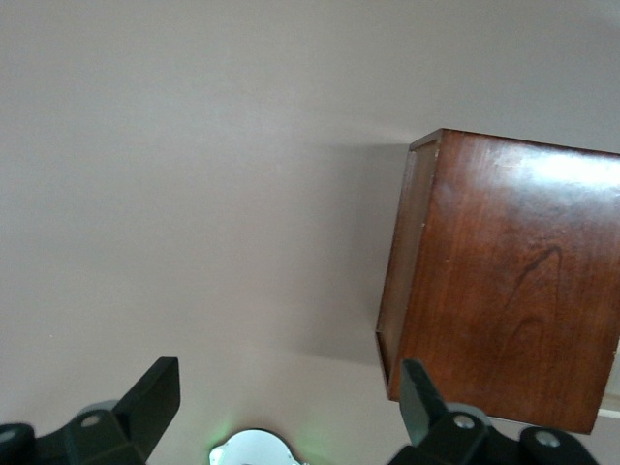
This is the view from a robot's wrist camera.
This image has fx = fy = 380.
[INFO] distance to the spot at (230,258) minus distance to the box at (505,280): 246 millimeters
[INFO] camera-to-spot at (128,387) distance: 755 millimeters
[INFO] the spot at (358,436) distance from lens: 729 millimeters
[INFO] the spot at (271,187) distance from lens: 669 millimeters
